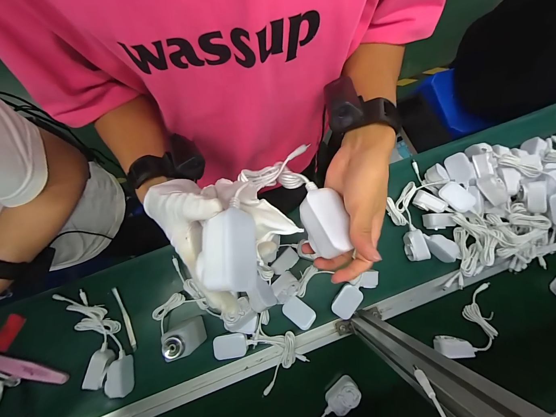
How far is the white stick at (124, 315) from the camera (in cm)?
55.9
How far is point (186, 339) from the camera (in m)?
0.47
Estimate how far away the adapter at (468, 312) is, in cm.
55.4
